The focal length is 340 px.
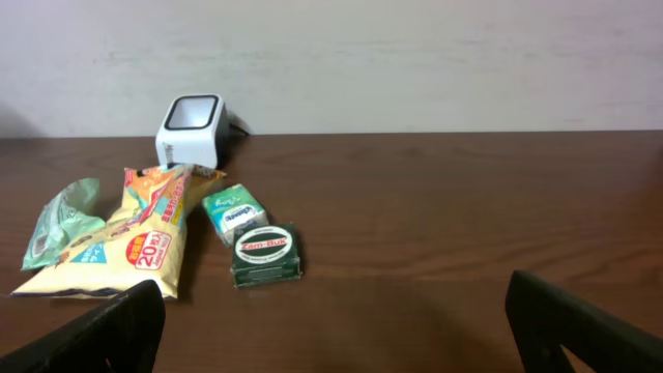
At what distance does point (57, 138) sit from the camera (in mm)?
655

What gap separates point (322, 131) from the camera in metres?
0.613

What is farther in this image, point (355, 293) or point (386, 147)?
point (386, 147)

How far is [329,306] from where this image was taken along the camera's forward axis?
0.956ft

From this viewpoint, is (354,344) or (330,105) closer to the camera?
(354,344)

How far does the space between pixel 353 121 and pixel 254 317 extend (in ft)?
1.318

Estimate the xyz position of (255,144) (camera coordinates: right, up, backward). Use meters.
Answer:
(-0.128, 0.071, -0.588)

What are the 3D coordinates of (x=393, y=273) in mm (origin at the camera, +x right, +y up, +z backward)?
(61, -84, -320)

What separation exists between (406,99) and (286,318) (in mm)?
423

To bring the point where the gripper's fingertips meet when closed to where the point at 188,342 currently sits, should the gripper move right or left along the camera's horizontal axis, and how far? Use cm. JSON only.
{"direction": "left", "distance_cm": 11.3}

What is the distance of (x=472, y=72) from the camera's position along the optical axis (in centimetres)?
54.1

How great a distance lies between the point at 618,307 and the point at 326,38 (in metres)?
0.483

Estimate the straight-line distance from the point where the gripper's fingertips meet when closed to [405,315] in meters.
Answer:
0.209

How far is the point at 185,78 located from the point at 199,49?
0.058 m

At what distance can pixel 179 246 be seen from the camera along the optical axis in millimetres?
316

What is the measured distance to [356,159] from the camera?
1.723 ft

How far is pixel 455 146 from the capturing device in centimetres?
55.0

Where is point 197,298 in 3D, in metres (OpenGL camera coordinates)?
(-0.119, -0.104, -0.305)

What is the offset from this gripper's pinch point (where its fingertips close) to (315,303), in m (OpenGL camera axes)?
(-0.011, -0.069, -0.200)

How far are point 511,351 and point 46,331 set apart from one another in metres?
0.378

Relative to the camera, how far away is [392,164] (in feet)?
1.663

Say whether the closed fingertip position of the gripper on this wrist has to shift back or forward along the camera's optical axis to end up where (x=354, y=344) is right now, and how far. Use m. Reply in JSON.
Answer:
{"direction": "forward", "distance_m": 0.165}

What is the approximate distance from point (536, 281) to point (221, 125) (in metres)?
0.507

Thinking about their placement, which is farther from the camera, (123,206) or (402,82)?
(402,82)

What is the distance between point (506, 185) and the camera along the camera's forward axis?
0.442 meters

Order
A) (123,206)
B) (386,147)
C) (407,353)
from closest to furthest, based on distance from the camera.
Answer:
(407,353), (123,206), (386,147)

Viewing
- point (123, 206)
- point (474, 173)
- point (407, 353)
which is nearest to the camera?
point (407, 353)
